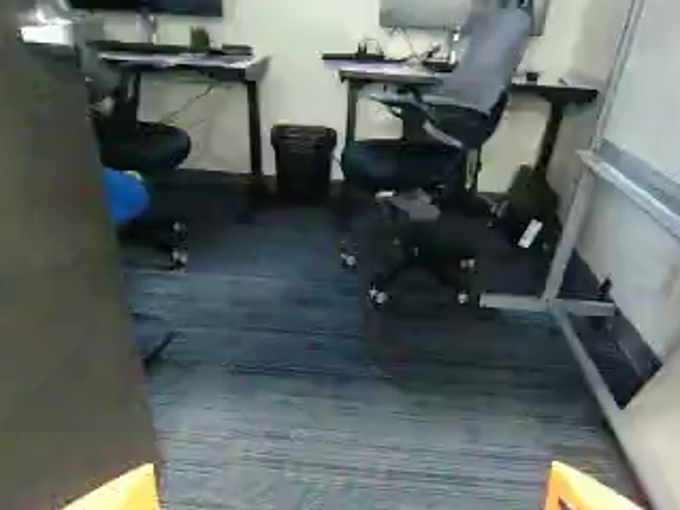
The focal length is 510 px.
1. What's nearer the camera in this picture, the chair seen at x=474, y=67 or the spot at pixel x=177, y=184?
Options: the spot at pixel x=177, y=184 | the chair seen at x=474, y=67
the chair seen at x=474, y=67
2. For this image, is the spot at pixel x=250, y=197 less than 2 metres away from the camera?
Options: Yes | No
No
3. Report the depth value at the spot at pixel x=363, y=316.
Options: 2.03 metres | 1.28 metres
2.03 metres
